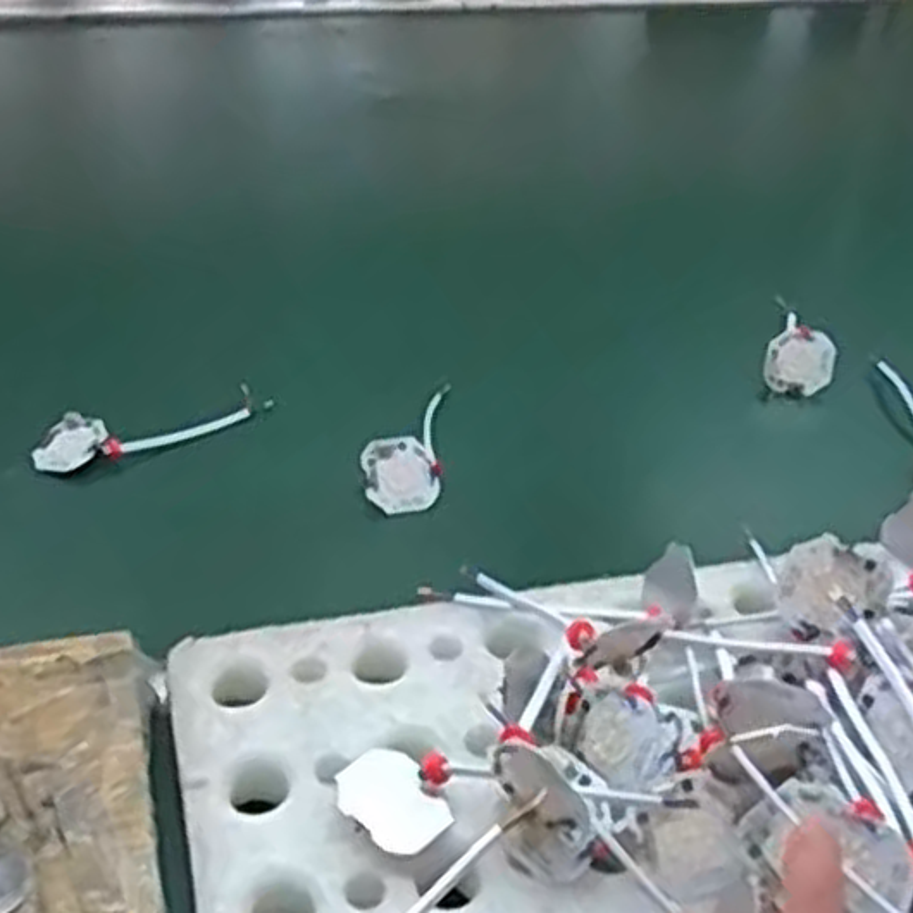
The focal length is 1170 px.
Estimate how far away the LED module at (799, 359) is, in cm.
88.8
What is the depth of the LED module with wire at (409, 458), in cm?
75.7
